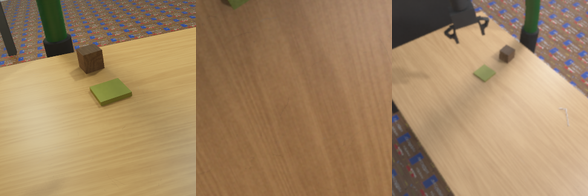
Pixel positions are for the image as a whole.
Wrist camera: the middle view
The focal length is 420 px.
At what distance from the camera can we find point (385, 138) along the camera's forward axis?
43.8cm

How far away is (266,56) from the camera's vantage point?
0.356 m

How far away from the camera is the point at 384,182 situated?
0.465 meters

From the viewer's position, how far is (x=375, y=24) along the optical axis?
37.7cm

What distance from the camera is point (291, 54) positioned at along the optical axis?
14.27 inches

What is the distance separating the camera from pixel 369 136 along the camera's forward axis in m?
0.431

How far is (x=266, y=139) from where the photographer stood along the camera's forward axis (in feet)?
1.289

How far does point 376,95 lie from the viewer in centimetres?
41.1
